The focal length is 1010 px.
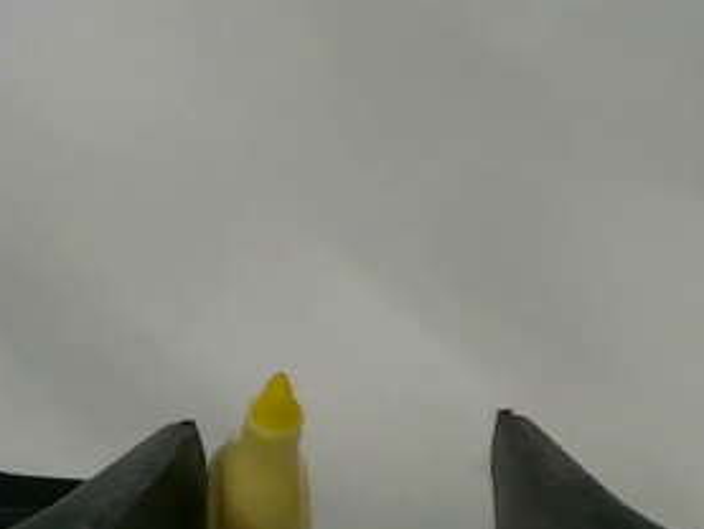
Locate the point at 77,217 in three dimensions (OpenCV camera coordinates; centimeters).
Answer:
(-12.5, -2.1, 46.4)

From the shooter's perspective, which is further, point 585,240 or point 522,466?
point 585,240

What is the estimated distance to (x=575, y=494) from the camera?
108 millimetres

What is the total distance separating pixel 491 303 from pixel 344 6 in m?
0.128

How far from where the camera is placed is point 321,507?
353 millimetres

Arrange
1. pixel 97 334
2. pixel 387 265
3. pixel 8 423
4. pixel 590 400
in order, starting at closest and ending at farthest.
pixel 590 400
pixel 387 265
pixel 97 334
pixel 8 423

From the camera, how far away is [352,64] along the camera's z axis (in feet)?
1.196

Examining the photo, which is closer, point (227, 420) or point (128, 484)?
point (128, 484)

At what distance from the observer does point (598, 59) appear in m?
0.301

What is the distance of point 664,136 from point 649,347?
0.197 ft

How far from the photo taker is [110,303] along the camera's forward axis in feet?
1.451

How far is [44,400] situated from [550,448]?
38.0 centimetres

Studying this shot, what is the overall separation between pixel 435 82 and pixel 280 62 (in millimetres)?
75

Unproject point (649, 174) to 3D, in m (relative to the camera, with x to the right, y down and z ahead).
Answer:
(0.085, -0.026, 0.287)

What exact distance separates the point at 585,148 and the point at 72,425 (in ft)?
0.883

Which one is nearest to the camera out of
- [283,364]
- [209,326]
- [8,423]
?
[283,364]

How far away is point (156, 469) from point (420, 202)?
0.227 metres

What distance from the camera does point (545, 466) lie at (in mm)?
119

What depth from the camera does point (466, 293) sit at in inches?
12.73

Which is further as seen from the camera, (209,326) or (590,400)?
(209,326)

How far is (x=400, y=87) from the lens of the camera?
1.146 feet

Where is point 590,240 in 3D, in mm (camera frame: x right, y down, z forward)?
(71, -7, 296)

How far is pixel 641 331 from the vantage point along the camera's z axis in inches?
11.15
